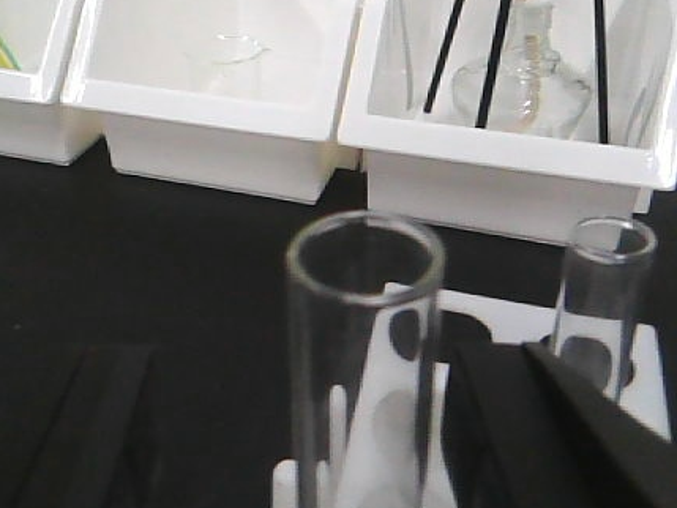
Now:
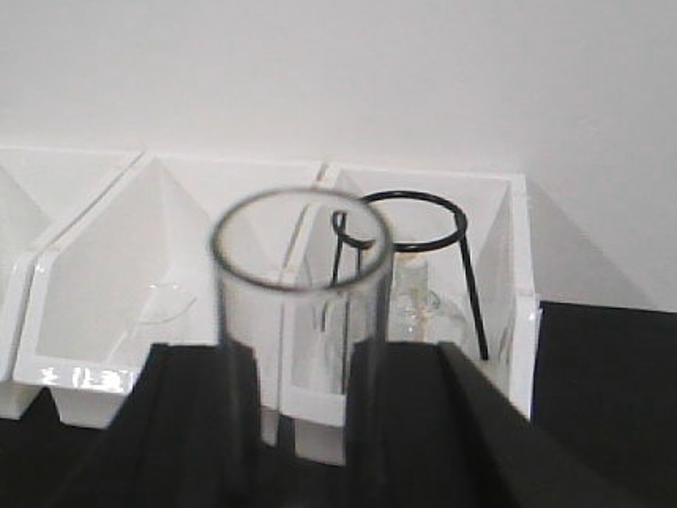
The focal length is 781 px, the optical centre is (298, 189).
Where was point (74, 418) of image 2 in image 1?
[129, 164]
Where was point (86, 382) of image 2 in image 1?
[141, 107]
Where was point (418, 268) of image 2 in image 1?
[541, 8]
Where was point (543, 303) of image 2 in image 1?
hidden
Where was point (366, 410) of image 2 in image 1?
on the gripper
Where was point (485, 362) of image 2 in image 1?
[606, 144]
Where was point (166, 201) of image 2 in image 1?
out of view
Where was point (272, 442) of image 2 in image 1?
on the gripper
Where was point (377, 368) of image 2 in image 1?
on the gripper
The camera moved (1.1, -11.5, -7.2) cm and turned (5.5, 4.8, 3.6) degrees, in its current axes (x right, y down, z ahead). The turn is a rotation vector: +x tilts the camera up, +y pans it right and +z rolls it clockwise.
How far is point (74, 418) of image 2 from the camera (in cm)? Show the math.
In image 1: (129, 164)
Lens distortion: small
Without the rotation = (129, 164) rotated by (-5.5, -4.8, -3.6) degrees = (60, 252)
Disparity in y = 252 − 418 = -166 px
Pixels from centre = 252 − 189 = 63 px
Depth = (focal length × move down − pixels from centre × move ahead) ÷ disparity = (781 × (-11.5) − 63 × (-7.2)) ÷ (-166) = (-8981.5 − (-453.6)) ÷ (-166) = -8527.9 ÷ (-166) = 51.4 cm
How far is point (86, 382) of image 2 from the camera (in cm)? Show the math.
In image 1: (141, 107)
Lens distortion: small
Without the rotation = (141, 107) rotated by (-5.5, -4.8, -3.6) degrees = (70, 194)
Disparity in y = 194 − 382 = -188 px
Pixels from centre = 194 − 189 = 5 px
Depth = (focal length × move down − pixels from centre × move ahead) ÷ disparity = (781 × (-11.5) − 5 × (-7.2)) ÷ (-188) = (-8981.5 − (-36)) ÷ (-188) = -8945.5 ÷ (-188) = 47.6 cm
